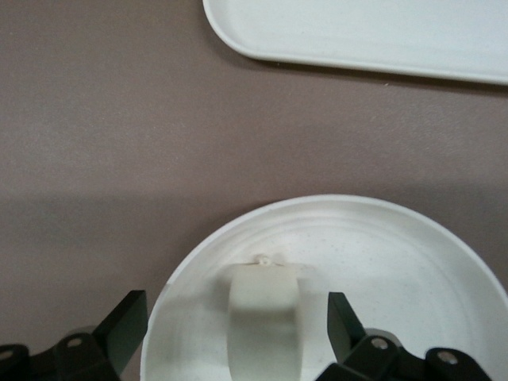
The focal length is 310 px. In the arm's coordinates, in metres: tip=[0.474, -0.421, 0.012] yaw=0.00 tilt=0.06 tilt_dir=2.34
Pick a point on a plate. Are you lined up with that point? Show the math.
Plate: pixel (413, 282)
Where the gripper would land: (237, 310)
Gap right in the image ~ 0.099 m
Gap up in the image ~ 0.010 m
Image right, in the arm's axes = (cos(yaw), sin(yaw)) = (cos(0.00), sin(0.00)) = (1.000, 0.000)
Image up, in the arm's axes = (-sin(yaw), cos(yaw)) = (0.000, 1.000)
Move = gap right * image right + gap up * image up = 0.099 * (1.000, 0.000) + 0.010 * (0.000, 1.000) = (0.099, 0.010) m
Target = tip + move = (0.474, -0.421) + (0.099, 0.010) = (0.573, -0.411) m
Length of the move = sqrt(0.099**2 + 0.010**2) = 0.100 m
Lined up (within 0.02 m)? 0.100 >= 0.02, so no
